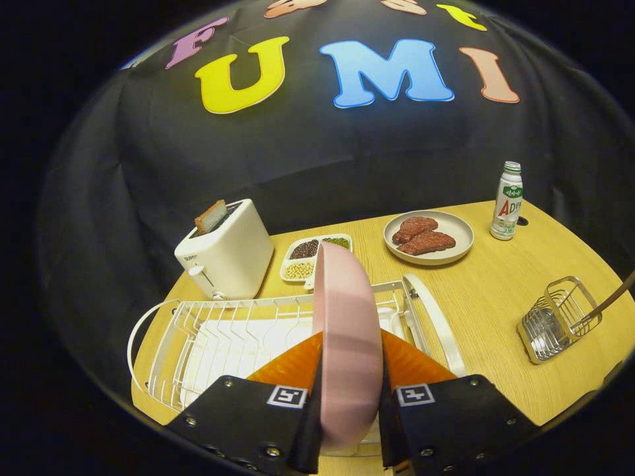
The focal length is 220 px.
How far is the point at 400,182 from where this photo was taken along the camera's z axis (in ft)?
1.983

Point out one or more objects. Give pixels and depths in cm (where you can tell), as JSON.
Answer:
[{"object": "brown-handled spoon", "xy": [613, 297]}, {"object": "small bottle", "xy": [507, 201], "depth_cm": 32.1}, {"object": "small wire basket", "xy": [557, 318]}, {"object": "pink plate", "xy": [346, 330], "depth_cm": 9.7}, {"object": "wooden table", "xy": [494, 297], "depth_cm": 25.4}, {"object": "white wire dish rack", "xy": [216, 330]}]

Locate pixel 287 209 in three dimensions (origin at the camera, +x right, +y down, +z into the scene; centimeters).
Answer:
(-9.8, -10.3, 68.7)

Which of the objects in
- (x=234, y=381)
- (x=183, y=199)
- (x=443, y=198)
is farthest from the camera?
(x=183, y=199)

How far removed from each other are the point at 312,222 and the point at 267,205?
0.161m

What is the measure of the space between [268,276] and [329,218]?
0.997 feet

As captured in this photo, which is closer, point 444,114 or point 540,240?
point 540,240

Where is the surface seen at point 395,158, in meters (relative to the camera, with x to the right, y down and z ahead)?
(0.218, -0.272, 0.568)

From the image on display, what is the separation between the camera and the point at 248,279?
0.403m

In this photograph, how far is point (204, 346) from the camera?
0.323 meters

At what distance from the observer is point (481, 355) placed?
18.0 cm

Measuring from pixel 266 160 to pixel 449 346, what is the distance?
658mm

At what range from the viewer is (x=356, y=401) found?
2.53 inches

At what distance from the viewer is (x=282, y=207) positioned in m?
0.685

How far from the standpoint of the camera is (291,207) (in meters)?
0.681

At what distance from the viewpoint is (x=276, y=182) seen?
643 mm

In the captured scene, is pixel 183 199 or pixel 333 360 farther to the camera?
pixel 183 199

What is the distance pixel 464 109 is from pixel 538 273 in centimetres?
57.8
